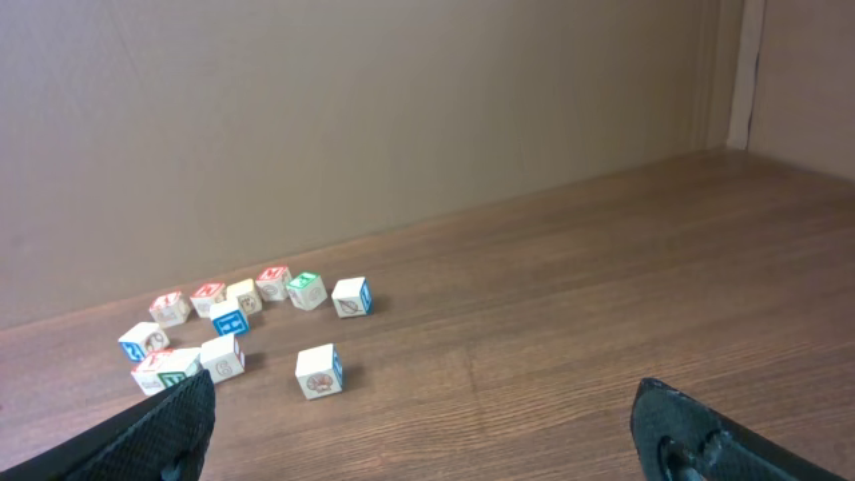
(1) Which way would a fan aimed from the blue-lettered cube near (352, 293) at the pale cream cube near (221, 358) push the air, right or left as seen by the camera?
[A] left [B] right
Solution: A
(2) From the camera, which is not to the left of the other, the pale cream cube near (221, 358) or the blue-lettered cube near (352, 293)?
[A] the pale cream cube [B] the blue-lettered cube
Solution: B
